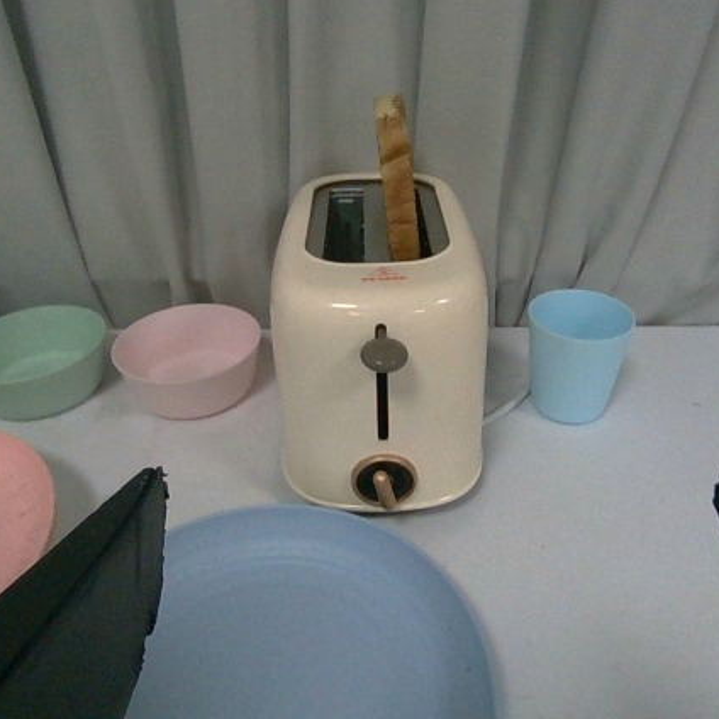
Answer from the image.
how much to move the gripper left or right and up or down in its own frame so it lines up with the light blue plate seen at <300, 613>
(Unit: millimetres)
It's 42 millimetres left and 258 millimetres down in the gripper's frame.
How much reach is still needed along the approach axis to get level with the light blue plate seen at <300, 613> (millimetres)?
Roughly 166 millimetres ahead of the tips.
